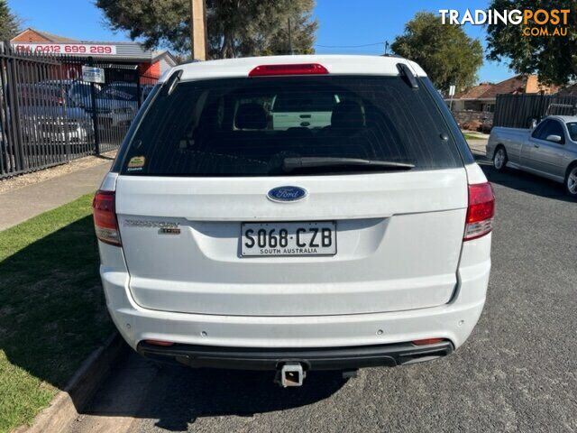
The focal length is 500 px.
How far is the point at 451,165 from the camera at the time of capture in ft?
8.16

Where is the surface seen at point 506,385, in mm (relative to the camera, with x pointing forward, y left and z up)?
(3215, -1387, -1077)

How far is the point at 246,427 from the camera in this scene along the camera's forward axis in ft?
9.39

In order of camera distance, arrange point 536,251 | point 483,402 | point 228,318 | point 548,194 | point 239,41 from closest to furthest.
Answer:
point 228,318, point 483,402, point 536,251, point 548,194, point 239,41

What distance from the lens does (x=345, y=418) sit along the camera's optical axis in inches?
115

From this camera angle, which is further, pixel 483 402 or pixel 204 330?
pixel 483 402

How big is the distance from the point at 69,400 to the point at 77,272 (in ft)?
6.61

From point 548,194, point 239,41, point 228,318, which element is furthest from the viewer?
point 239,41

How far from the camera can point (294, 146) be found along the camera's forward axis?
2.52m

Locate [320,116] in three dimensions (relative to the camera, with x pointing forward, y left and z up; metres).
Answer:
(2.82, -0.18, 0.56)

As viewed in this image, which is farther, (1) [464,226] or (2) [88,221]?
(2) [88,221]

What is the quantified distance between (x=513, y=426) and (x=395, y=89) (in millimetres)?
1969

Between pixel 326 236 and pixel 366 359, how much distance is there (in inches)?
25.1

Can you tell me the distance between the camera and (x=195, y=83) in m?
2.71

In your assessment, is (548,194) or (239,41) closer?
(548,194)

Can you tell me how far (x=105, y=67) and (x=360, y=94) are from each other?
13.7 meters

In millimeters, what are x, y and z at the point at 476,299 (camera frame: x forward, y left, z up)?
(2566, -956, -424)

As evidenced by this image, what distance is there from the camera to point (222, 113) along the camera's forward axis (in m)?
2.71

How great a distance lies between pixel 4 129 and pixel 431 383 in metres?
8.93

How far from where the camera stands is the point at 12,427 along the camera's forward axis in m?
2.59

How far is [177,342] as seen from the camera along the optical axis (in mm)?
2523

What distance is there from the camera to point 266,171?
7.95 feet

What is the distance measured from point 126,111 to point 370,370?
14.4 meters
